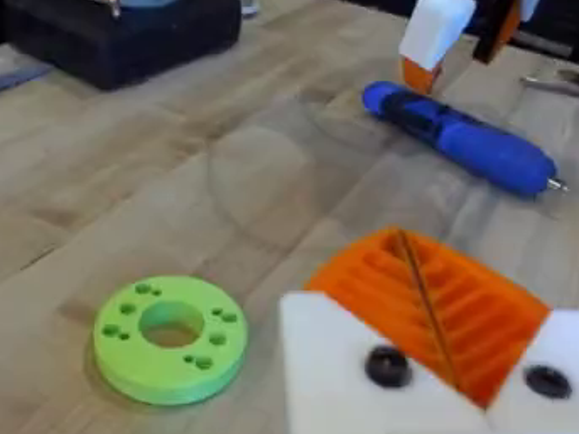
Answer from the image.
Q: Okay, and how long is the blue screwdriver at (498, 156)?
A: around 21.6 cm
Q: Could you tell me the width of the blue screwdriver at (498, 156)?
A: around 4.3 cm
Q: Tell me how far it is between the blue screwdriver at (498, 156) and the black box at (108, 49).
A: around 38.6 cm
